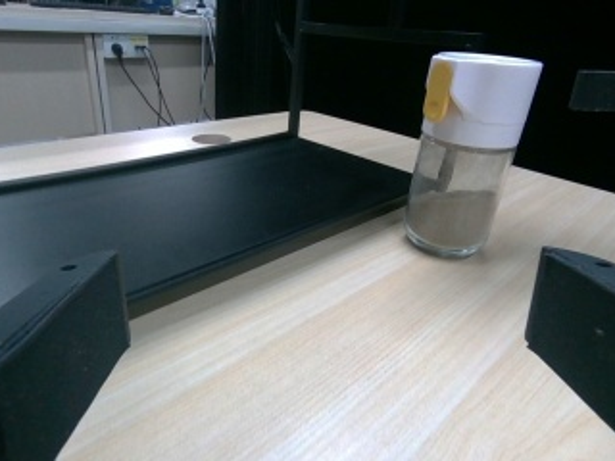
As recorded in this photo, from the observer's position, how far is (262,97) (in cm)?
164.8

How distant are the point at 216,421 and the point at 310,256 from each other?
0.137 meters

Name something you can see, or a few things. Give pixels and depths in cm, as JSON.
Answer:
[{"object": "shaker", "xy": [469, 152], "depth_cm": 25.0}]

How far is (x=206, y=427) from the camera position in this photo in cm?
15.4

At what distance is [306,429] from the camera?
0.516 feet

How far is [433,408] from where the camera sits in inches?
6.77

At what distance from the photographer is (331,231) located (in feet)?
0.997

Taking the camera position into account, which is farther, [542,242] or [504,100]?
[542,242]

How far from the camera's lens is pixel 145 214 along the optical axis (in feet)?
0.941

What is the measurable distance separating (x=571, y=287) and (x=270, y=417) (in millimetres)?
119

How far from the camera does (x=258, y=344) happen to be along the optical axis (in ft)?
0.644

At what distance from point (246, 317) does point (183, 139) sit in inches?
13.94

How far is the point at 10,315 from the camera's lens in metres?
0.063

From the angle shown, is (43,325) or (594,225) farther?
(594,225)

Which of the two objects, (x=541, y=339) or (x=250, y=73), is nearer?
(x=541, y=339)

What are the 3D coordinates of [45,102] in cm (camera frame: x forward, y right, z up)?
(146.7, -95.0, 46.3)

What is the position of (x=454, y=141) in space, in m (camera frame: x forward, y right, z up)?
(0.249, 0.086, 0.053)

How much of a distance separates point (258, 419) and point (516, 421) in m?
0.103
